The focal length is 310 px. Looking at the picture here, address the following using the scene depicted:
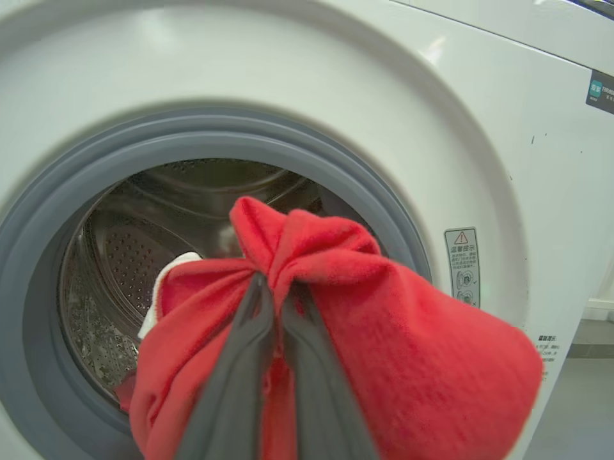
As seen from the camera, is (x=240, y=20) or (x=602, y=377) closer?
(x=240, y=20)

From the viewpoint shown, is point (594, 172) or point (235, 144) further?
point (594, 172)

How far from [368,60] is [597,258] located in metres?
0.237

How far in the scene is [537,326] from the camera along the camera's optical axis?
9.97 inches

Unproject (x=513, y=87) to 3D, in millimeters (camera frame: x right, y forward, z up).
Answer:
(130, 199, 90)

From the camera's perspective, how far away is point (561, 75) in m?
0.206

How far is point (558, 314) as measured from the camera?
25.6 cm

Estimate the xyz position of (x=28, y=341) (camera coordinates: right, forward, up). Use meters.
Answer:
(-0.189, 0.196, -0.077)

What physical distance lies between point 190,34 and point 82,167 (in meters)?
0.092

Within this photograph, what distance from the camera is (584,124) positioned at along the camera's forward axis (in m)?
0.218

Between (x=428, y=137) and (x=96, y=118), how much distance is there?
19.4cm

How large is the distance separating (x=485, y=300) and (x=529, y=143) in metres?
0.122

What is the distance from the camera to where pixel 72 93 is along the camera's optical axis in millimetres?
147

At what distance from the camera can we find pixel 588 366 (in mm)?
1140

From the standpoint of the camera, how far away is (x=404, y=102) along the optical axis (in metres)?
0.194

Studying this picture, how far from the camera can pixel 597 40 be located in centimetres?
21.3

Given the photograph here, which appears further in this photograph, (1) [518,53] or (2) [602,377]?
(2) [602,377]

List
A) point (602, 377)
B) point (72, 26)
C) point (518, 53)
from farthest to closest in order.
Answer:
point (602, 377) → point (518, 53) → point (72, 26)

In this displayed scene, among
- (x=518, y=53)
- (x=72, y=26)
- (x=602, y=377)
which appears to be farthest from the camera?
(x=602, y=377)

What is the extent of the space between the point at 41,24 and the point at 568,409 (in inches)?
52.97

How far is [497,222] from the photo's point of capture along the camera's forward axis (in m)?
0.232

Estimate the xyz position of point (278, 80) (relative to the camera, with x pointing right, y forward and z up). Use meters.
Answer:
(-0.016, 0.173, 0.084)

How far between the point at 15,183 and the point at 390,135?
21.6cm
